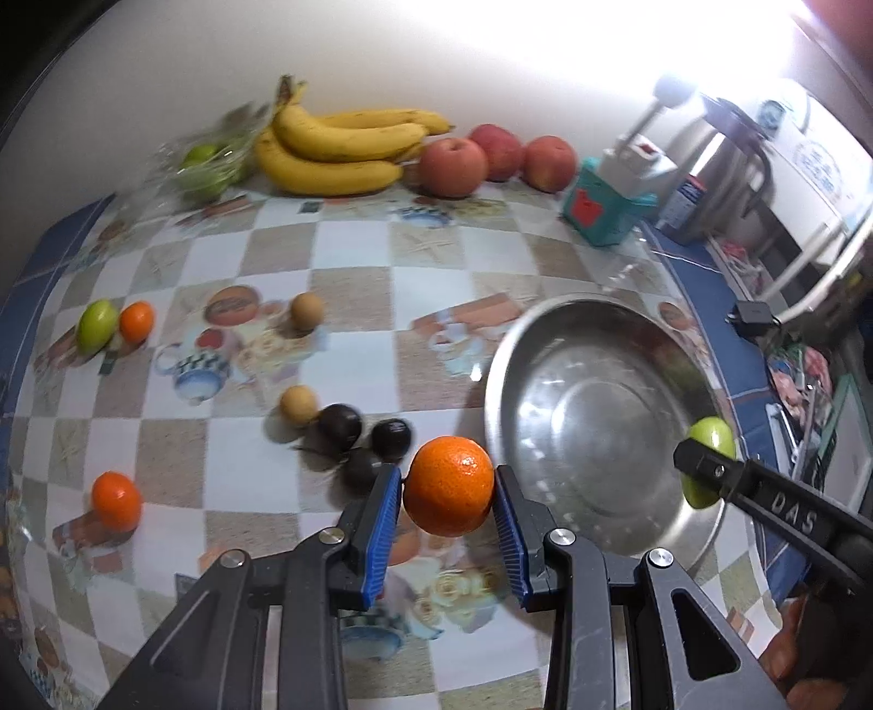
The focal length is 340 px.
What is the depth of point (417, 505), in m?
0.110
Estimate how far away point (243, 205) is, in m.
0.275
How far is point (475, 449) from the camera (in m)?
0.117
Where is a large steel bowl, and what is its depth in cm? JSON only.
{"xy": [592, 395], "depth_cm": 24.7}
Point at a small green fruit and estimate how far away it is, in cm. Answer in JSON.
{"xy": [713, 432], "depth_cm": 13.5}
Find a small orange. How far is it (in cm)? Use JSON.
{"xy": [450, 481], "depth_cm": 10.7}
